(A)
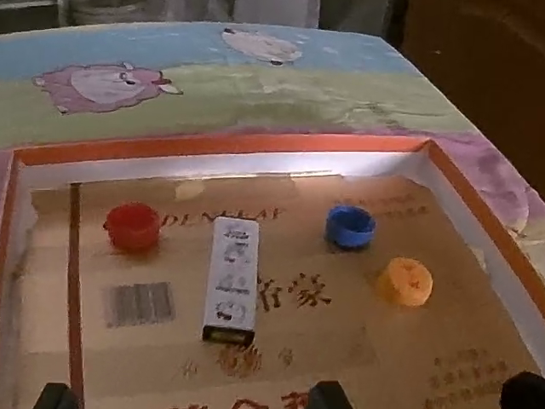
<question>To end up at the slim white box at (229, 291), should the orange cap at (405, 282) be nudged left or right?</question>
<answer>left</answer>
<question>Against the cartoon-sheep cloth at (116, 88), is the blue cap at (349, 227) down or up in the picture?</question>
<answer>down</answer>
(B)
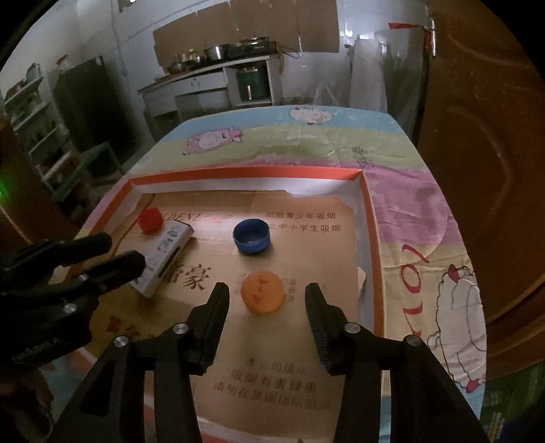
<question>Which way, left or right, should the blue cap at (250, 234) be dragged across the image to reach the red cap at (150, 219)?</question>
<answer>left</answer>
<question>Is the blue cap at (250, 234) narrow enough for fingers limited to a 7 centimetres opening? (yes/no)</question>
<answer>Yes</answer>
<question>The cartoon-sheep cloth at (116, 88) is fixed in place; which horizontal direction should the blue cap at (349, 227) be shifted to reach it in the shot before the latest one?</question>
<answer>left</answer>
